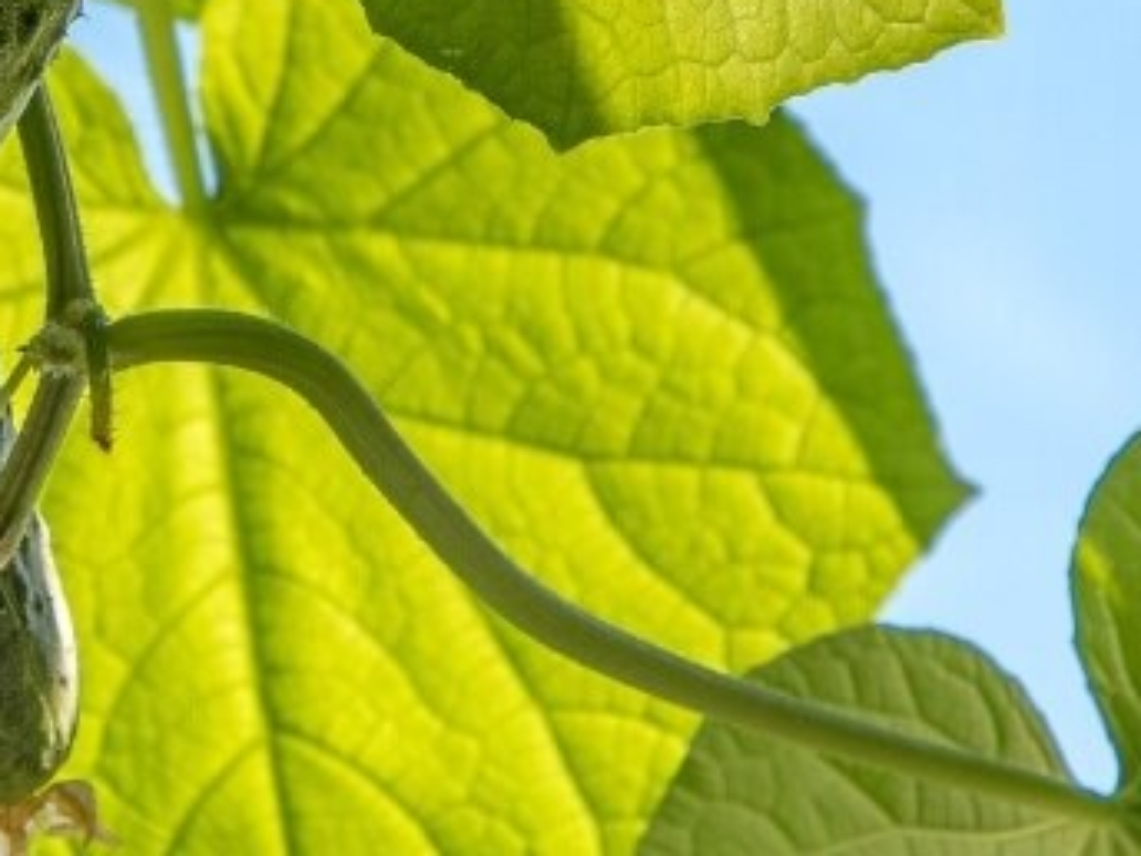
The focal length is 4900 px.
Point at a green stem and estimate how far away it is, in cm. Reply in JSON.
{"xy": [548, 608], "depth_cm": 57.7}
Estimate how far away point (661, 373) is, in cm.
76.5
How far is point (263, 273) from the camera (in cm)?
77.1
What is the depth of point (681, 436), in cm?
76.4
